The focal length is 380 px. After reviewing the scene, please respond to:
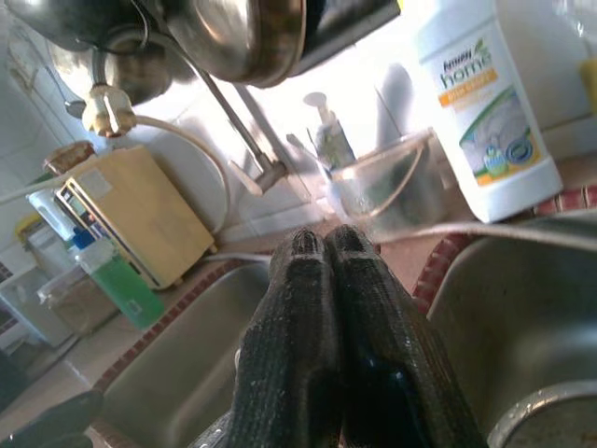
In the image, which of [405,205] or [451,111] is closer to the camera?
[451,111]

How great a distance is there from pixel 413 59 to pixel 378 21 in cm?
10.8

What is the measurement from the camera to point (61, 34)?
1.434 ft

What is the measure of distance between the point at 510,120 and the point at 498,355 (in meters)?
0.22

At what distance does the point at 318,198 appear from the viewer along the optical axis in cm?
61.3

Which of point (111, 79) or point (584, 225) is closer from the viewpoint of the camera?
point (584, 225)

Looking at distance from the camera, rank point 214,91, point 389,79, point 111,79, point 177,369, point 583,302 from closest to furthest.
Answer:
point 583,302 → point 389,79 → point 111,79 → point 214,91 → point 177,369

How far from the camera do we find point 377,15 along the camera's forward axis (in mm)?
368

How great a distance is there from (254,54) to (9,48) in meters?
0.80

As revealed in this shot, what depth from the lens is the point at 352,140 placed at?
0.51 metres

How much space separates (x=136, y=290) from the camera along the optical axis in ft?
2.16

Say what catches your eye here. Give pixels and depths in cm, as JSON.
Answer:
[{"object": "spoon bowl", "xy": [244, 36], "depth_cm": 39.6}]

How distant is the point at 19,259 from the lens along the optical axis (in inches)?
40.98

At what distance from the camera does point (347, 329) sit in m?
0.06

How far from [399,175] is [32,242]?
1059mm

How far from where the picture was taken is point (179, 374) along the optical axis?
639 mm

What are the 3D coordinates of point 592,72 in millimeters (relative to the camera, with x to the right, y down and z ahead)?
(236, -119, 300)

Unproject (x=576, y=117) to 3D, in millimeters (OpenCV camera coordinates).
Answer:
(256, -95, 344)
